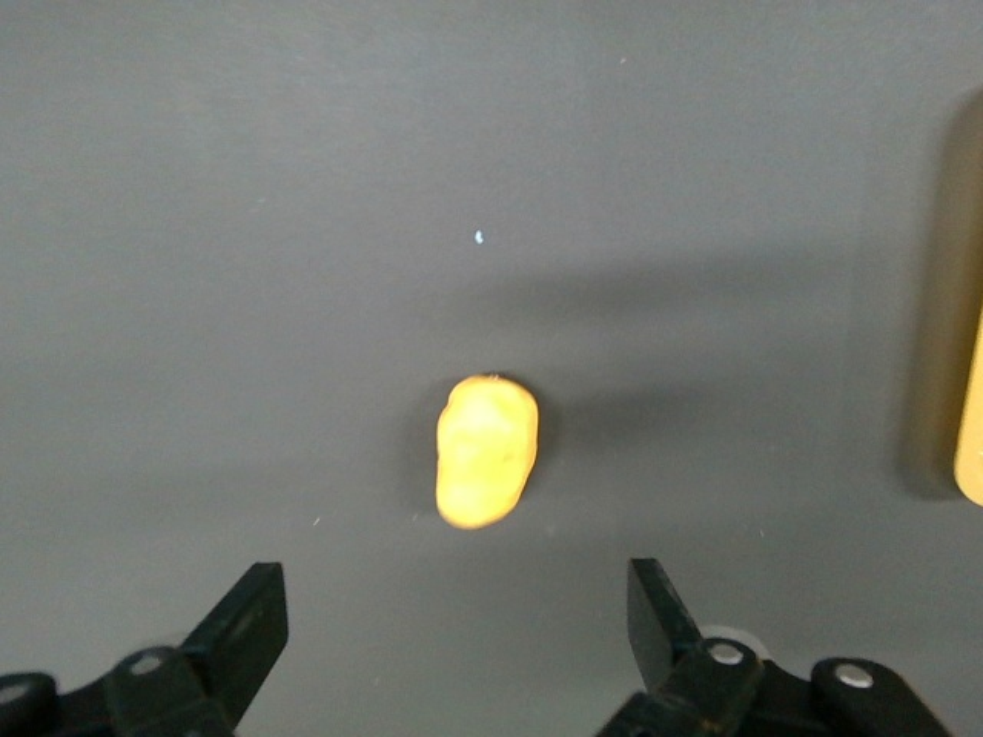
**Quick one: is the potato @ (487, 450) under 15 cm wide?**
Yes.

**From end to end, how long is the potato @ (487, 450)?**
8.9 cm.

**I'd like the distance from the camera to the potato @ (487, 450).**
33.7 cm.

